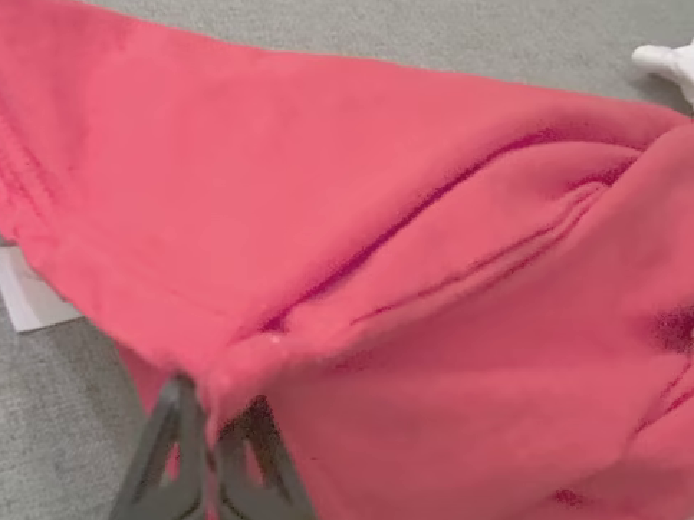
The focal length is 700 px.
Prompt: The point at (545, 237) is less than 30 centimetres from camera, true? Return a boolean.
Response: true

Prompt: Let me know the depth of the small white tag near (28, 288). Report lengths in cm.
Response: 17.2

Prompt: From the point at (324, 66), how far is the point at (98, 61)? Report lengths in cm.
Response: 7.0

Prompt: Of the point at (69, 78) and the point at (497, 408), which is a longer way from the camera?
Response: point at (69, 78)

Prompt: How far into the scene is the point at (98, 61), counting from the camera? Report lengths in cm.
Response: 21.7

